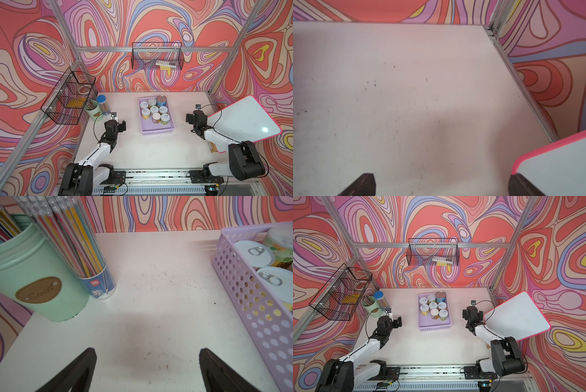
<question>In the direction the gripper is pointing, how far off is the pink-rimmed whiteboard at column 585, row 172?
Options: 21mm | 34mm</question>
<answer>21mm</answer>
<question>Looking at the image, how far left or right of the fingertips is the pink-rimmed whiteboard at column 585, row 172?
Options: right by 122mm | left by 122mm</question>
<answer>right by 122mm</answer>
